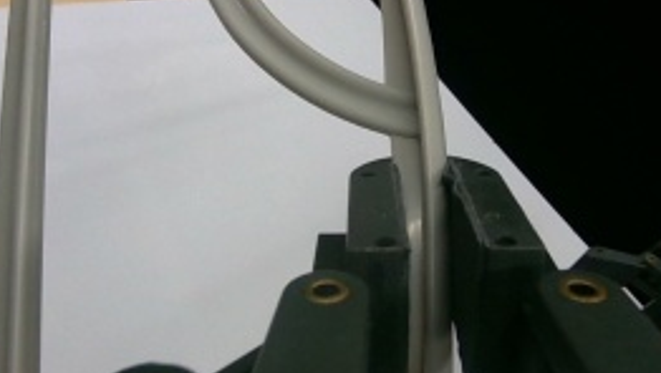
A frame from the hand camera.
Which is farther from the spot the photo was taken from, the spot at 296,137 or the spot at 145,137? spot at 296,137
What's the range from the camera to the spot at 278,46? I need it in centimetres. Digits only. 9.6
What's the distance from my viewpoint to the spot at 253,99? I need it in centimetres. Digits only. 44.2
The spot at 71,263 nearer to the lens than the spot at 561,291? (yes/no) No
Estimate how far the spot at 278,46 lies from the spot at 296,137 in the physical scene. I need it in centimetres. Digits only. 34.6
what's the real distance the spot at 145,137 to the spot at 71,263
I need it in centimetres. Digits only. 10.1
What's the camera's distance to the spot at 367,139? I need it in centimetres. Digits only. 48.3
